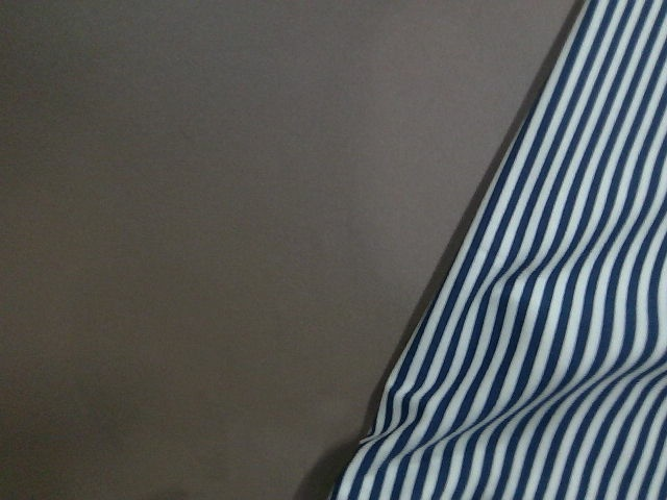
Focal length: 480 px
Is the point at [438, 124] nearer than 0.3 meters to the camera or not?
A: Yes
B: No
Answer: A
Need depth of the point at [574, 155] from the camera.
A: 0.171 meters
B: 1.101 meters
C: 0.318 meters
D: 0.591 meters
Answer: A
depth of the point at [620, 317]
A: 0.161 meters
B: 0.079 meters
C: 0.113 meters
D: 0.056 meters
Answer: A
